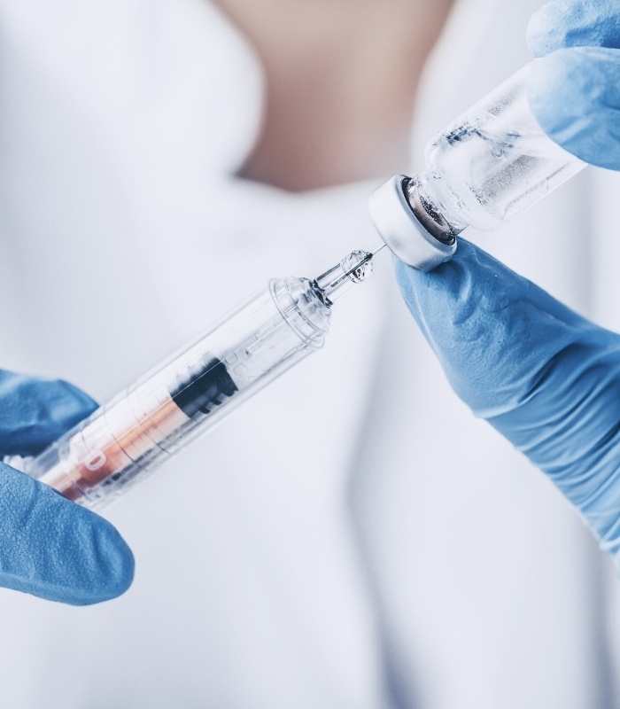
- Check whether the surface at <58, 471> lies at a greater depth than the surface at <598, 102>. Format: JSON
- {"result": true}
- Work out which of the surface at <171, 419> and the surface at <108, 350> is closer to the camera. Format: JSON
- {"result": "surface at <171, 419>"}
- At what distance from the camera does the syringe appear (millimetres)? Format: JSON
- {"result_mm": 229}
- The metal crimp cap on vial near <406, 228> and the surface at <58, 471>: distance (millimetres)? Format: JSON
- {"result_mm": 100}
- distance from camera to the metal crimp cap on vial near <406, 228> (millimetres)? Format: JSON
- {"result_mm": 203}
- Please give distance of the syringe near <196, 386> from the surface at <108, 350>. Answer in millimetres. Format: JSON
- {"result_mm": 71}
